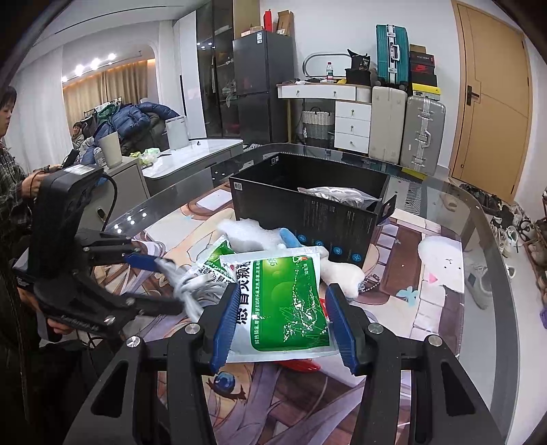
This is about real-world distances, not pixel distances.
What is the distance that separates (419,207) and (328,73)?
183.8cm

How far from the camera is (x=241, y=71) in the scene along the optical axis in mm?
1824

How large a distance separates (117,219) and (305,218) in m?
0.387

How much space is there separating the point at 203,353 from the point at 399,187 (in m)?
0.515

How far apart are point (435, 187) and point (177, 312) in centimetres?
62.2

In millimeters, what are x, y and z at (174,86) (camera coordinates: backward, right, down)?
(-2429, -1785, -2459)

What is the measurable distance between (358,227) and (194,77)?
11.234ft

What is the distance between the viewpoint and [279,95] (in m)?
1.886

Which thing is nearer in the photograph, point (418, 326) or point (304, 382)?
point (304, 382)

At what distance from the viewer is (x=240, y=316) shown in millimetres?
114

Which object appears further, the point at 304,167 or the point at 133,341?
the point at 304,167

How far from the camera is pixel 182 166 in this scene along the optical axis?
856 mm

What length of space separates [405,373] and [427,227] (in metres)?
0.239

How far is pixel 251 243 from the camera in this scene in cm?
23.4

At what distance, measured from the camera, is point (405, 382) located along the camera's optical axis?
11.8 cm

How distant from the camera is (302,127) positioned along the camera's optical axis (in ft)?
7.133

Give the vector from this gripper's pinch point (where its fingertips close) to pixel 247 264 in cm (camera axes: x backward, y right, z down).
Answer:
(-0.9, -2.5, -1.9)

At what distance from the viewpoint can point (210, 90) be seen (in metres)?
2.299

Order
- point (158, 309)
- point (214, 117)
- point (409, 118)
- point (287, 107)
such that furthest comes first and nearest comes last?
point (214, 117)
point (287, 107)
point (409, 118)
point (158, 309)

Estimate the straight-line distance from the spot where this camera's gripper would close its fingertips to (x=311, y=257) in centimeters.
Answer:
3.1

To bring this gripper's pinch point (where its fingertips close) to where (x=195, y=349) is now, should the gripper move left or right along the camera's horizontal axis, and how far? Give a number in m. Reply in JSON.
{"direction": "left", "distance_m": 0.035}

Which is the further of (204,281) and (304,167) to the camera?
(304,167)

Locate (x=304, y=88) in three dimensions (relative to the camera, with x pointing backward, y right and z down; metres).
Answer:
(-1.670, 0.204, -1.449)

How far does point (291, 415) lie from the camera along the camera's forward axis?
11.0 cm

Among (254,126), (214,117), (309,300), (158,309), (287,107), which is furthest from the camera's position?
(214,117)

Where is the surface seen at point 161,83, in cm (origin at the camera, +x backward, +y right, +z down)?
(-243.3, -212.0, -265.6)

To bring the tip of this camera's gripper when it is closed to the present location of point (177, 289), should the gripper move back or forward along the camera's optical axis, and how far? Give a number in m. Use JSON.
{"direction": "forward", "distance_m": 0.024}
